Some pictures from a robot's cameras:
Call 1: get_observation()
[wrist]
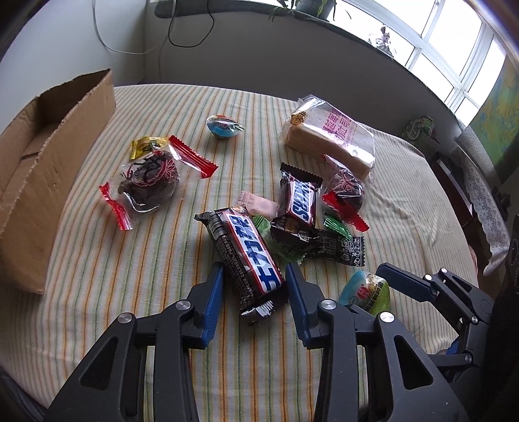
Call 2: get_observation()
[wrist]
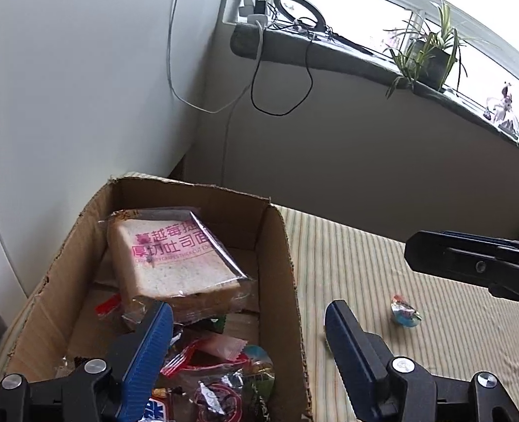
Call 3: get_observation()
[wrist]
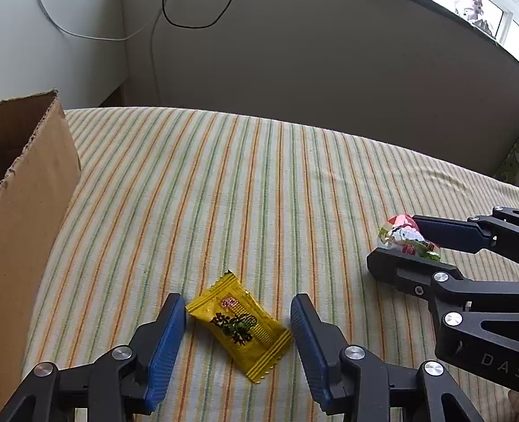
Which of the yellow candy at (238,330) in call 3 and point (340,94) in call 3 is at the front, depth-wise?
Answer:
The yellow candy at (238,330) in call 3.
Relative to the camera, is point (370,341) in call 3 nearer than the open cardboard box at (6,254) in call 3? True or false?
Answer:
False.
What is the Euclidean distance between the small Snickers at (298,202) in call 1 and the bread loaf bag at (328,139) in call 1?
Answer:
3.7 inches.
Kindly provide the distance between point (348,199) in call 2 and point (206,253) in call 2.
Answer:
24.7 inches.
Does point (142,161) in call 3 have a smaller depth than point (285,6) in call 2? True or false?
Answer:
True.
